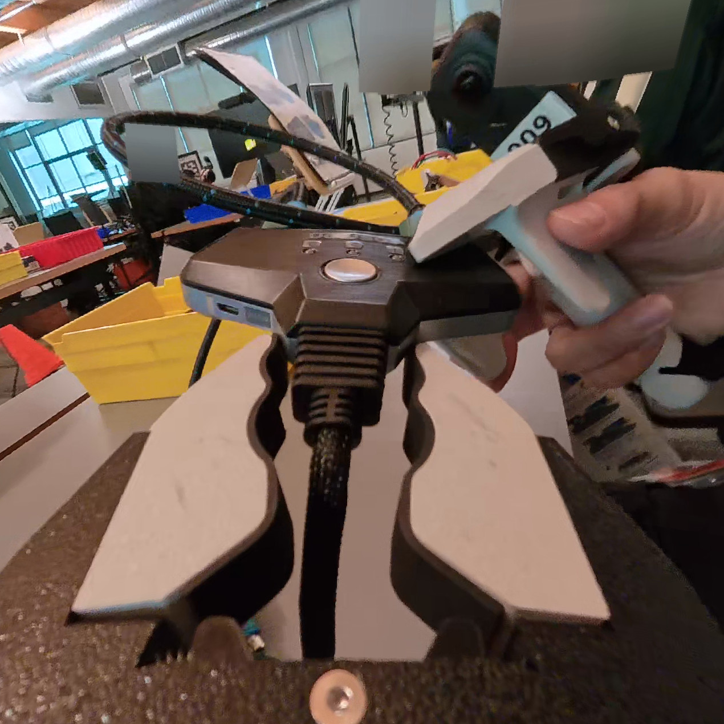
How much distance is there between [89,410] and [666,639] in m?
0.638

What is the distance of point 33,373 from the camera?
10.081 ft

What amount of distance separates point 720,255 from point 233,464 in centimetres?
20.5

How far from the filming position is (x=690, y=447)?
3.801ft

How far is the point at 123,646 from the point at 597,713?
0.055 metres

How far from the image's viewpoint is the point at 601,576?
66 millimetres

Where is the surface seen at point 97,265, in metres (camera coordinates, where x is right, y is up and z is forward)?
(-1.290, 0.449, 2.193)

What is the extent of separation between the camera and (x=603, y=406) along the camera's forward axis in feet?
2.366

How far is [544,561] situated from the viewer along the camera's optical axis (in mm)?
67

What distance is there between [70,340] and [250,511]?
552mm

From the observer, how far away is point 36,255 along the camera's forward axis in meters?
2.060

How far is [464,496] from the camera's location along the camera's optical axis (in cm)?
7.8

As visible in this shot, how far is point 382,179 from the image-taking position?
210 mm

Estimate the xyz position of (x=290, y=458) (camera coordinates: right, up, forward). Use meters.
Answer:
(-0.062, -0.083, 0.378)

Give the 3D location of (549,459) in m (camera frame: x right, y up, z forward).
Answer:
(0.034, -0.019, 0.086)

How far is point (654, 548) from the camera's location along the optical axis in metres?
0.070
